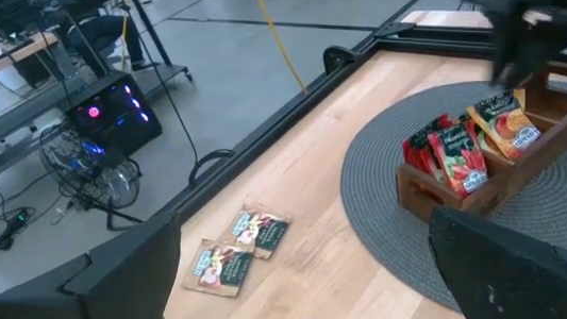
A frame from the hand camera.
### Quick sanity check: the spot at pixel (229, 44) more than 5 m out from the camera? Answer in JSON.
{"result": false}

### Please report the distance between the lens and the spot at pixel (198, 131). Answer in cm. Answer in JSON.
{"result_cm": 230.2}

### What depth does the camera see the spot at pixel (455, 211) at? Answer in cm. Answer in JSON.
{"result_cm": 9.9}

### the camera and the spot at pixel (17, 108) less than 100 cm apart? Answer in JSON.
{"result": false}

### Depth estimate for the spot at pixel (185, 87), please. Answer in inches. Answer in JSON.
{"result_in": 114.3}

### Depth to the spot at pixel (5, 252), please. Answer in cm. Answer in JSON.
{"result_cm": 192.1}

